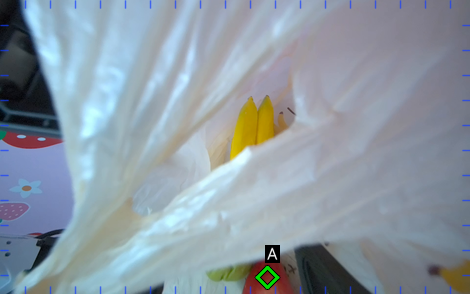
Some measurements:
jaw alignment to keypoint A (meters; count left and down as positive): -0.038, +0.108
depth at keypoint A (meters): 0.172
